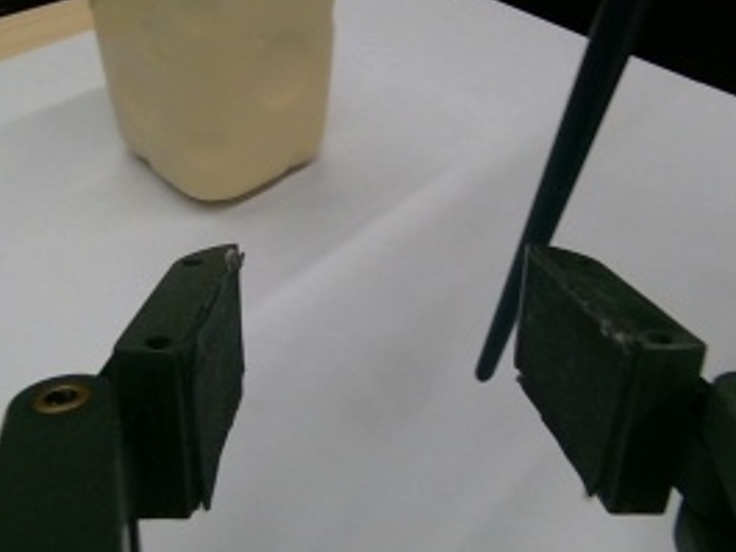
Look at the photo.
[request] Please report the distance between the lens and the spot at pixel (129, 425).
(A) 15.3 centimetres
(B) 7.7 centimetres
[reply] (B) 7.7 centimetres
[request] Please report the distance between the lens and the spot at pixel (209, 40).
(A) 30.9 centimetres
(B) 43.9 centimetres
(C) 62.5 centimetres
(D) 21.7 centimetres
[reply] (D) 21.7 centimetres
[request] Please report the distance between the lens and the spot at pixel (129, 26).
(A) 38.7 centimetres
(B) 23.1 centimetres
(C) 64.8 centimetres
[reply] (B) 23.1 centimetres
[request] Please report the distance between the lens and the spot at pixel (515, 478).
(A) 20.5 centimetres
(B) 14.4 centimetres
[reply] (A) 20.5 centimetres
[request] Please report the distance between the lens and the spot at pixel (373, 509).
(A) 12.1 centimetres
(B) 19.1 centimetres
[reply] (B) 19.1 centimetres
[request] Please report the distance between the lens and the spot at pixel (448, 245).
(A) 56.1 centimetres
(B) 28.3 centimetres
[reply] (B) 28.3 centimetres
[request] Please tell me the depth of the spot at pixel (293, 381) as seen from the camera.
(A) 14.7 centimetres
(B) 22.1 centimetres
(C) 33.2 centimetres
(D) 9.8 centimetres
[reply] (B) 22.1 centimetres
